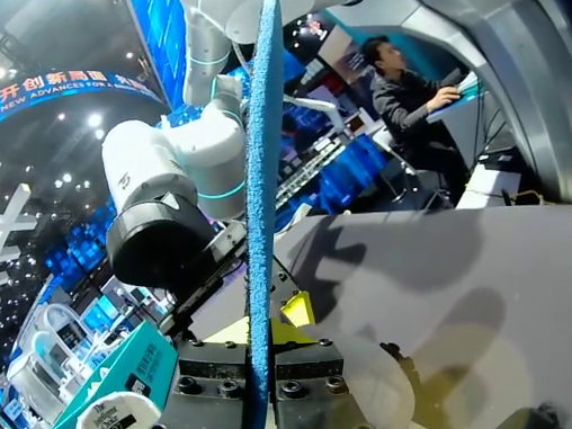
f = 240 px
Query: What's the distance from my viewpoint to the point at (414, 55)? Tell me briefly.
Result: The camera sees the point at (414, 55) at a depth of 120.8 centimeters.
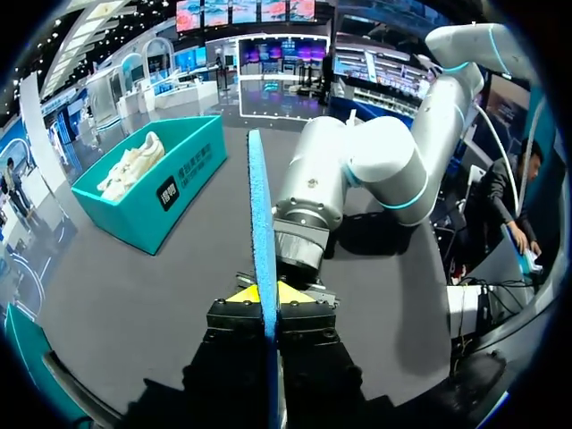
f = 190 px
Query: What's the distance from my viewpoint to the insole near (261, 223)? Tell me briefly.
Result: The camera sees the insole near (261, 223) at a depth of 9.3 centimeters.
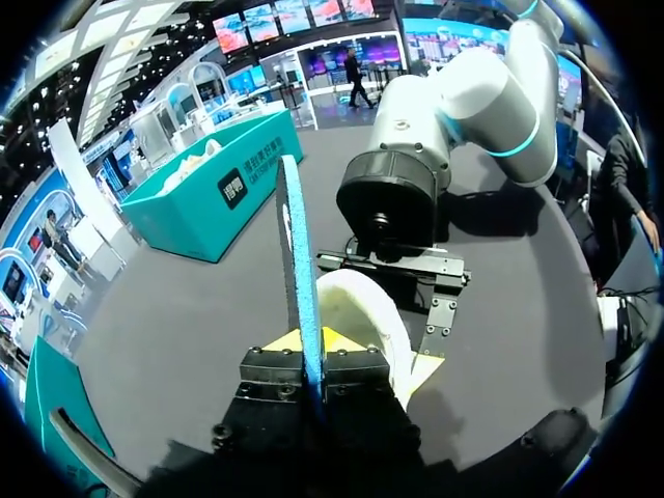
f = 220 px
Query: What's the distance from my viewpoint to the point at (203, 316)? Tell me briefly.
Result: The camera sees the point at (203, 316) at a depth of 25.6 centimeters.
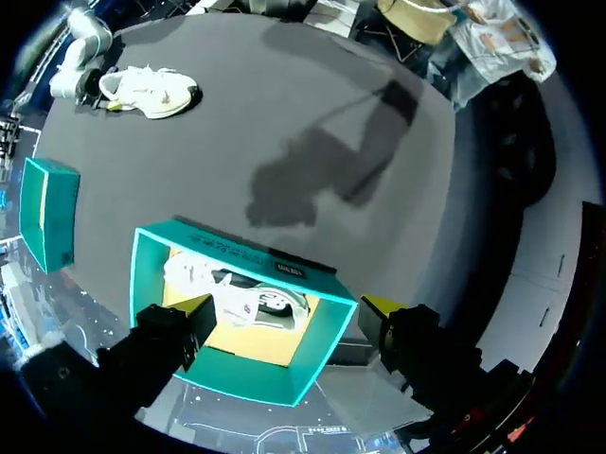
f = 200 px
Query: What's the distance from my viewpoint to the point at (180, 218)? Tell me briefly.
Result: The camera sees the point at (180, 218) at a depth of 37.7 centimeters.
